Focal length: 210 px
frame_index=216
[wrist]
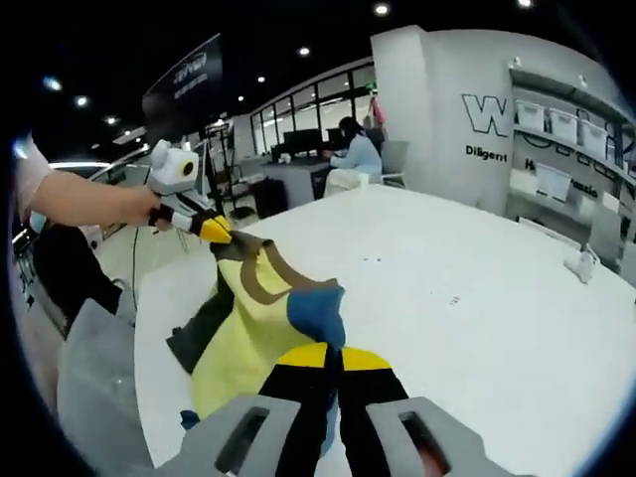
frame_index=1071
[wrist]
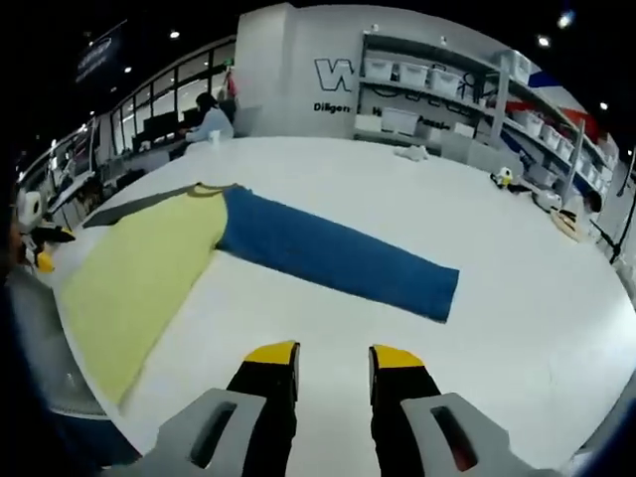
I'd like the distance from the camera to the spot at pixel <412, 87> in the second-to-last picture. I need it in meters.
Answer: Somewhere near 1.754 meters.
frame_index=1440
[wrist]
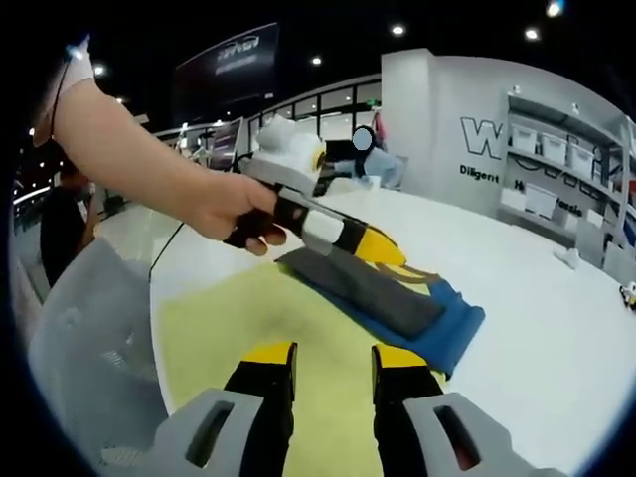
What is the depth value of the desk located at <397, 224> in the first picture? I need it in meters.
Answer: About 0.645 meters from the camera.
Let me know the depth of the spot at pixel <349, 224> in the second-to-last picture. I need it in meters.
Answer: Its depth is about 0.316 meters.
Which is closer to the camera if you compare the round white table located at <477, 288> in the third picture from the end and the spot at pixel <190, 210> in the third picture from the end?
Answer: The spot at pixel <190, 210> in the third picture from the end is closer.
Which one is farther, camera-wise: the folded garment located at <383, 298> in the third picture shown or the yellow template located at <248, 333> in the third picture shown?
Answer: The folded garment sits farther back.
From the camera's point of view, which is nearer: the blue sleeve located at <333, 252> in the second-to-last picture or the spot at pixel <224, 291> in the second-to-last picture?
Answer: I'd say the spot at pixel <224, 291> in the second-to-last picture.
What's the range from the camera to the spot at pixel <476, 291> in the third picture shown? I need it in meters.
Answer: Its depth is about 0.314 meters.
